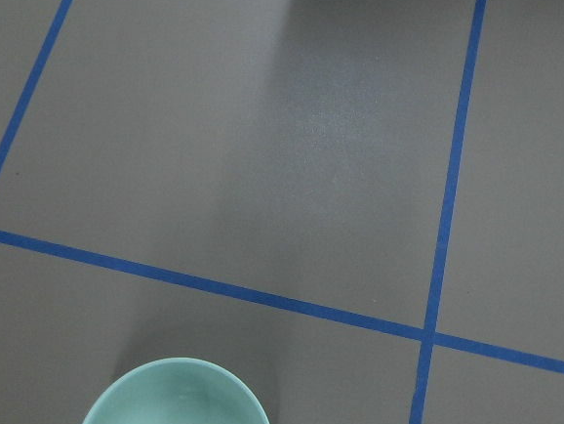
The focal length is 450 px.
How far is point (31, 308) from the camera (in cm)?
37.1
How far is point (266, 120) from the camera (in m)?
0.42
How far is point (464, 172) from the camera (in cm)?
41.2
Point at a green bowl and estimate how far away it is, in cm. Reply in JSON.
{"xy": [172, 402], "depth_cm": 35.3}
